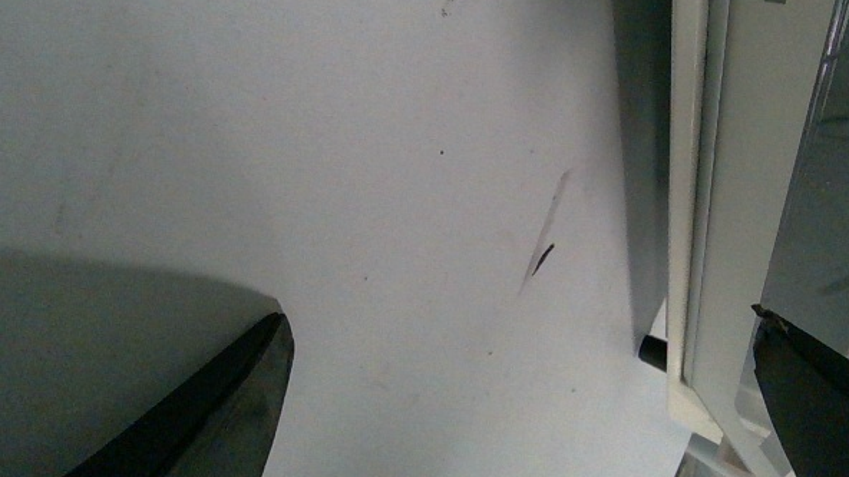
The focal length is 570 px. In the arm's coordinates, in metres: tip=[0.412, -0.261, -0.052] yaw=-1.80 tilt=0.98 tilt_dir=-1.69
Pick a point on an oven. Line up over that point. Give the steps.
Oven: at (740, 133)
Where the gripper would land: (375, 265)
Error right in the image ≈ 0.102 m
Error up in the image ≈ 0.012 m
Image right, in the arm's axes = (cos(yaw), sin(yaw)) = (cos(-1.80), sin(-1.80)) = (-0.227, -0.974)
Image up, in the arm's axes = (-sin(yaw), cos(yaw)) = (0.974, -0.227)
Move = error right * image right + error up * image up = 0.102 * (-0.227, -0.974) + 0.012 * (0.974, -0.227) = (-0.011, -0.102) m
New position = tip + move = (0.412, -0.261) + (-0.011, -0.102) = (0.401, -0.363) m
Length of the move = sqrt((-0.011)^2 + (-0.102)^2) = 0.103 m
Lined up before moving (within 0.02 m)? 0.103 >= 0.02, so no
